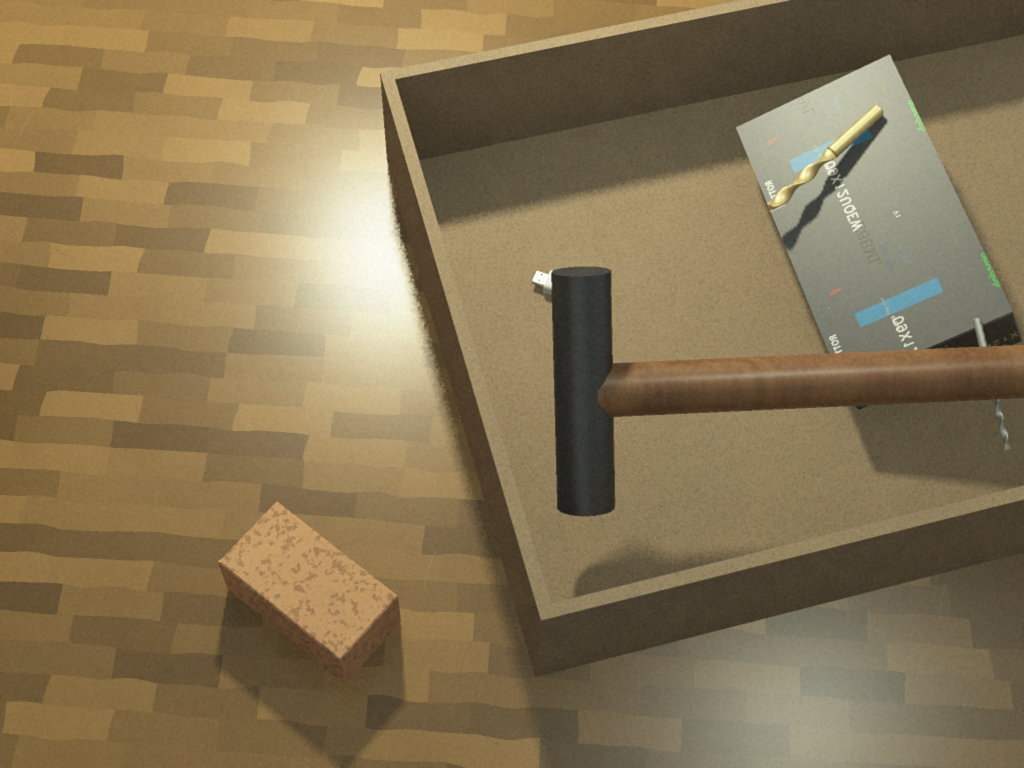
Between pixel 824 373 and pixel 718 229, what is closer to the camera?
pixel 824 373

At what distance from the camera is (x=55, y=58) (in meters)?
0.926

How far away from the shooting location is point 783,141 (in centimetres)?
85.3

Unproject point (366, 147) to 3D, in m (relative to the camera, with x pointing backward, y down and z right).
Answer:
(-0.901, -0.129, -0.079)

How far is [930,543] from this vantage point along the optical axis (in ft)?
2.444

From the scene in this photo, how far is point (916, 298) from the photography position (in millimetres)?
795

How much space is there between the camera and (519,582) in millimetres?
739

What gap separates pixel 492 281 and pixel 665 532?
0.163m

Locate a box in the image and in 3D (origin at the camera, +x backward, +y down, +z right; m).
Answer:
(311, 592), at (-0.742, 0.093, -0.090)

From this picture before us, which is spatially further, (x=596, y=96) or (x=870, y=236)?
(x=596, y=96)

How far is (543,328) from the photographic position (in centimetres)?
84.6

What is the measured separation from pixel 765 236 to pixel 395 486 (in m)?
0.240

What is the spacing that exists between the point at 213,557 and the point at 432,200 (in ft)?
0.744

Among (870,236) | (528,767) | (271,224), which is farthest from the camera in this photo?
(271,224)

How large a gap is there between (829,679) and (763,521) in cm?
8.2

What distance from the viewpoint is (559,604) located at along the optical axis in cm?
69.8

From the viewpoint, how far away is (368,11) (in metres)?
0.946

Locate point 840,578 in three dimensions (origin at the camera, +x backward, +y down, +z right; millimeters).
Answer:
(-754, 89, 150)
